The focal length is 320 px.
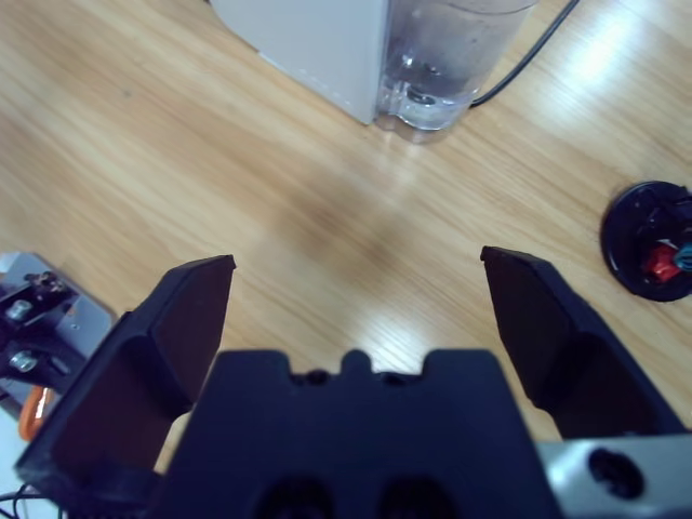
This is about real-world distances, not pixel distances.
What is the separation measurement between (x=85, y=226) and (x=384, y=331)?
28.9 cm

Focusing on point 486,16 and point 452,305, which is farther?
point 452,305

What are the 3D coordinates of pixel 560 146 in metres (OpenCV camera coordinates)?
(0.193, -0.120, 0.300)

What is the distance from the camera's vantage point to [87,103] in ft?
0.98

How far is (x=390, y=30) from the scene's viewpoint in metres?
0.19

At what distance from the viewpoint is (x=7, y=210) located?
0.955 ft

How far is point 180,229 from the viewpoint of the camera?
292mm

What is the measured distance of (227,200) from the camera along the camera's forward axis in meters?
0.29

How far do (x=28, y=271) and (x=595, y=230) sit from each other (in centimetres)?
51.7

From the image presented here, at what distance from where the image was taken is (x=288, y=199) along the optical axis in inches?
11.61

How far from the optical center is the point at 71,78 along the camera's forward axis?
0.30m

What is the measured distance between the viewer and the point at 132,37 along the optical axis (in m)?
0.30

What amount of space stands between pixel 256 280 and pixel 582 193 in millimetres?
311

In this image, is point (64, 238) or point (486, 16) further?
point (64, 238)

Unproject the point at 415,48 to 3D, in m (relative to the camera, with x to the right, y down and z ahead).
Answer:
(0.037, -0.137, 0.194)

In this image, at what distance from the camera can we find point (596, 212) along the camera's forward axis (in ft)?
0.97

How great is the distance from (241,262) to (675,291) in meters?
0.39

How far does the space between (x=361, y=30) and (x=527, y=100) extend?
7.58 inches

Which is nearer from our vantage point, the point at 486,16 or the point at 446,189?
the point at 486,16

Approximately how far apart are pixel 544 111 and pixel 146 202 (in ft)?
1.25

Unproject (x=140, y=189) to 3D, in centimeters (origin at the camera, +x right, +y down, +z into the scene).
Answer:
(-19.7, -7.8, 29.4)
